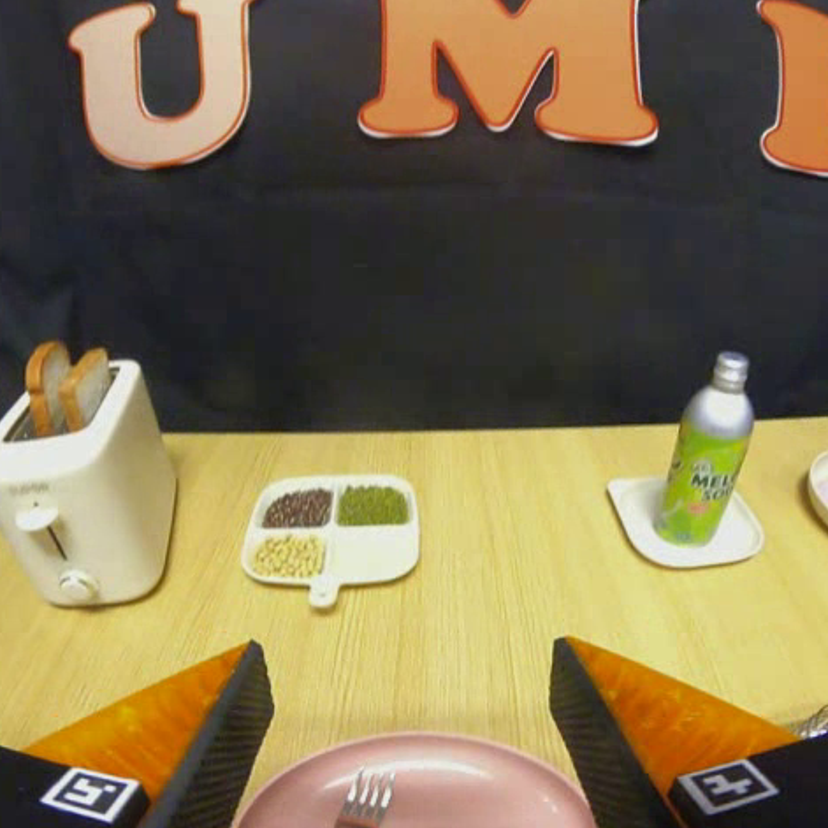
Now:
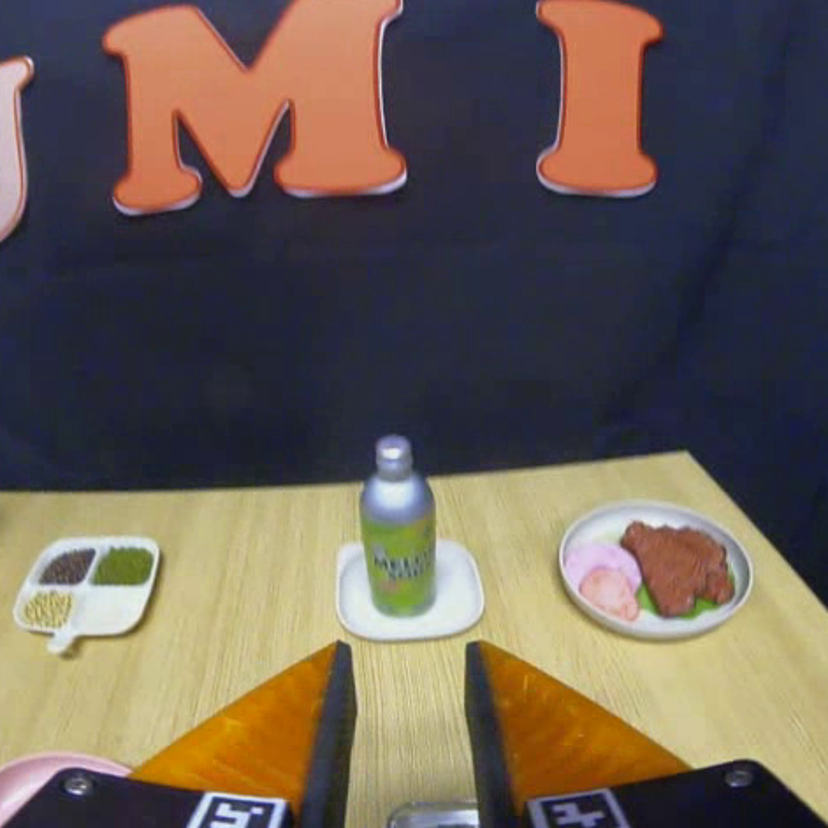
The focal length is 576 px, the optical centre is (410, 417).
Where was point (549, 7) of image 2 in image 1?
[767, 7]
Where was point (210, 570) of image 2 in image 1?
[470, 509]
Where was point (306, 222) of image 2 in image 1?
[551, 166]
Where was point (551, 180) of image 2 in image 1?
[771, 154]
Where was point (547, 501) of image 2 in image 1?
[768, 448]
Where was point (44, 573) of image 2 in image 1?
[269, 516]
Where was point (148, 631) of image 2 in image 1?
[423, 577]
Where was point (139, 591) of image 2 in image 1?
[405, 531]
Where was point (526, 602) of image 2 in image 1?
[789, 532]
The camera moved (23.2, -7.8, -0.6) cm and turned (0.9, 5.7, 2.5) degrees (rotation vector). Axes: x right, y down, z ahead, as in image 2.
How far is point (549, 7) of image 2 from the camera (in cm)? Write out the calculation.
Same point in image 1: (767, 7)
Lens distortion: too large to triangulate
Depth by eye ≈ 50.9 cm
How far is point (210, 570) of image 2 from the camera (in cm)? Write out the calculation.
Same point in image 1: (470, 509)
Lens distortion: too large to triangulate
Depth by eye ≈ 59.1 cm
